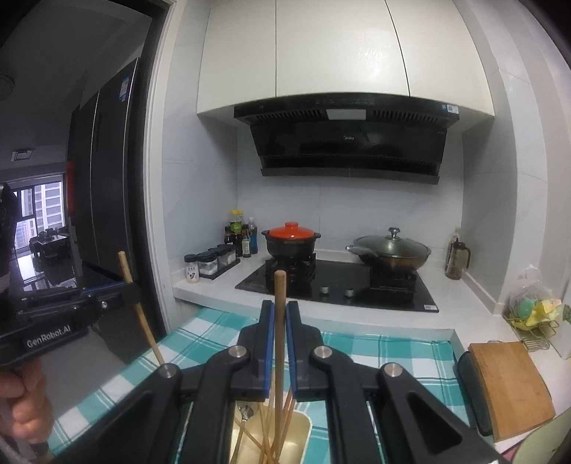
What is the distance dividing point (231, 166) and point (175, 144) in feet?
1.465

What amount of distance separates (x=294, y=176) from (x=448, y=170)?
0.825m

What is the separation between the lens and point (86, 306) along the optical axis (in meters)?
0.123

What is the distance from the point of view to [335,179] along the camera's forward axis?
1110 millimetres

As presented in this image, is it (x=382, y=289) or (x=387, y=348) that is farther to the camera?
(x=382, y=289)

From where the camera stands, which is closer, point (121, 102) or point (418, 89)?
point (418, 89)

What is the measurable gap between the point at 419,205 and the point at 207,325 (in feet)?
3.520

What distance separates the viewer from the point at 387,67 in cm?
59.9

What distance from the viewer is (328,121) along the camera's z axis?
864 millimetres

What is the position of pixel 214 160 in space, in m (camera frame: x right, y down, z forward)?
(-0.345, -0.355, 1.042)

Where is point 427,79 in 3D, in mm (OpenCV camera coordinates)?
(512, -557, 560)

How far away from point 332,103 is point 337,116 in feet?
0.367

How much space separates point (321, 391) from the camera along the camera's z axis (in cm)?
6.1

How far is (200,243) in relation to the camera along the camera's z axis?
97.5cm

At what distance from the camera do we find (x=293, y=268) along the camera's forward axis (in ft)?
3.033

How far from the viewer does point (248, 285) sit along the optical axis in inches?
33.02

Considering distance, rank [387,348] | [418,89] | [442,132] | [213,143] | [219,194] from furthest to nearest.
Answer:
[219,194] > [213,143] > [442,132] > [418,89] > [387,348]

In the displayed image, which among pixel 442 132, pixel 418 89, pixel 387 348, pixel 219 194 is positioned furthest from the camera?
pixel 219 194

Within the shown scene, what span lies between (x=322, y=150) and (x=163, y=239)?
2.469 feet

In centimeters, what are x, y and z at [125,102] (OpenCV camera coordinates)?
(-67.9, -57.7, 68.0)

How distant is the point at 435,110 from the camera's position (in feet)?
1.931

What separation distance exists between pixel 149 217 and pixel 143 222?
0.042 meters

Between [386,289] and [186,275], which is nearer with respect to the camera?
[386,289]
